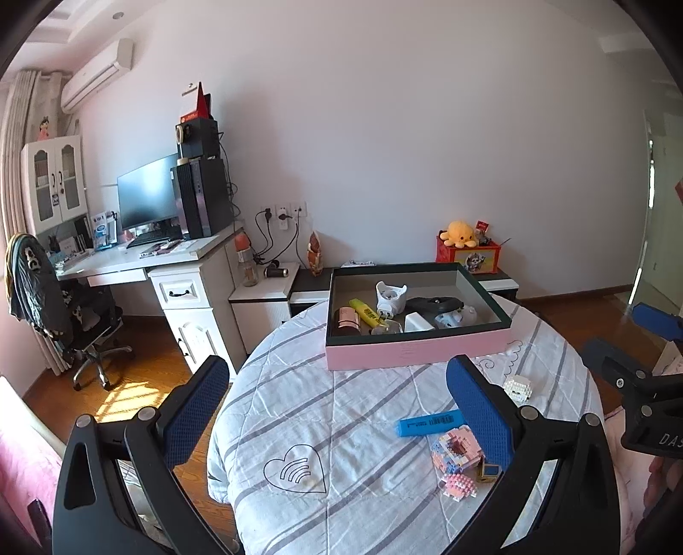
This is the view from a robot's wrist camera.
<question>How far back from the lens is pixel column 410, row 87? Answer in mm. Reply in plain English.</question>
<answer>Pixel column 410, row 87 has a depth from the camera of 1092 mm.</answer>
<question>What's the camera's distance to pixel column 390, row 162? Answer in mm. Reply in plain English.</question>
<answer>Along the camera's viewing axis, pixel column 390, row 162 is 1276 mm out.</answer>
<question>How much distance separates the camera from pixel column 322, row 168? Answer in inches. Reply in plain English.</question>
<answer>Pixel column 322, row 168 lies at roughly 51.2 in from the camera.</answer>
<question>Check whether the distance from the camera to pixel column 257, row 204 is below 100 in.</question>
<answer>Yes.</answer>
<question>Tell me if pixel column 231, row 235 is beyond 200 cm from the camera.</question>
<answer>No.</answer>
